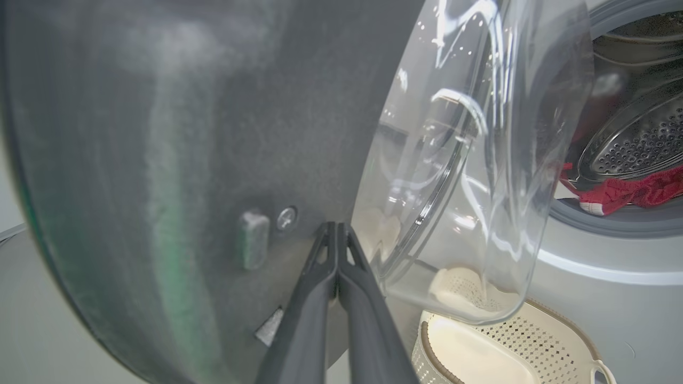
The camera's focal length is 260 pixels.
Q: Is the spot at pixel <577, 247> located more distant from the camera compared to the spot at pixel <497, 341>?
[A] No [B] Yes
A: A
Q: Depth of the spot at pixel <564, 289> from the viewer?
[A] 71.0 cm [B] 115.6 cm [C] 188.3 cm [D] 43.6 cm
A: D
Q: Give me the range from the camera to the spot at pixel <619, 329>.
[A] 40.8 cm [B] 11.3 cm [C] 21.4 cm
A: A
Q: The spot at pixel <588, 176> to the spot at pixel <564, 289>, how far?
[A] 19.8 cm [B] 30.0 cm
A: A
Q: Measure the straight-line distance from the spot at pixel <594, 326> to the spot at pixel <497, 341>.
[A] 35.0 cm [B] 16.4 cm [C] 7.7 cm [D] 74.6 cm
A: B
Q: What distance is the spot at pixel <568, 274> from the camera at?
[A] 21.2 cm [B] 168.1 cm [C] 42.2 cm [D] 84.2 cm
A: C
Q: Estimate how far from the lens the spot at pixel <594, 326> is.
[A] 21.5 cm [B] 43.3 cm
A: B
